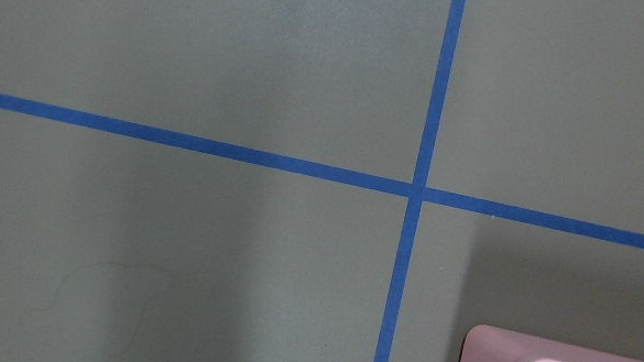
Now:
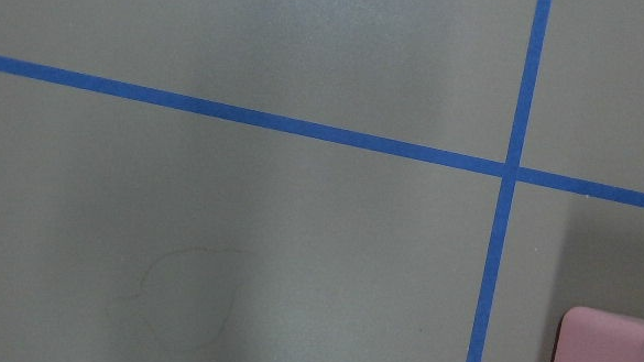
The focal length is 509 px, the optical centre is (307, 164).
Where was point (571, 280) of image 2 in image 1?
[476, 299]
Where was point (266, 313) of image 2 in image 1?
[175, 326]
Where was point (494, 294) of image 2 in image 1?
[399, 311]
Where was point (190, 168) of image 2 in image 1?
[104, 185]
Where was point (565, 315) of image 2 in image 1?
[468, 333]
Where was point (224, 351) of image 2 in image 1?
out of view
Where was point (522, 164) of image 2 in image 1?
[428, 184]
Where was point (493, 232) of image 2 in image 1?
[399, 251]
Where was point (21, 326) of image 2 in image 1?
out of view
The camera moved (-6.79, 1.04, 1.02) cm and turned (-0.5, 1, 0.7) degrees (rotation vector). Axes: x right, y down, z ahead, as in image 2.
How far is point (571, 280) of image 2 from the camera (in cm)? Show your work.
Match in image 1: (476, 299)
Lens distortion: small
Corrected for the turn = (476, 299) rotated by (0.5, -1, -0.7) degrees = (467, 292)
Parallax in x = 467 - 571 = -104 px
Pixels from centre = 467 - 307 = 160 px
Depth = (focal length * move right - pixels from centre * move ahead) / parallax = (509 * (-6.79) - 160 * 1.02) / (-104) = (-3456.11 - 163.2) / (-104) = -3619.31 / (-104) = 34.8 cm
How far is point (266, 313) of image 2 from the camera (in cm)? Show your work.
Match in image 1: (175, 326)
Lens distortion: small
Corrected for the turn = (175, 326) rotated by (0.5, -1, -0.7) degrees = (168, 324)
Parallax in x = 168 - 266 = -98 px
Pixels from centre = 168 - 307 = -139 px
Depth = (focal length * move right - pixels from centre * move ahead) / parallax = (509 * (-6.79) - (-139) * 1.02) / (-98) = (-3456.11 - (-141.78)) / (-98) = -3314.33 / (-98) = 33.8 cm
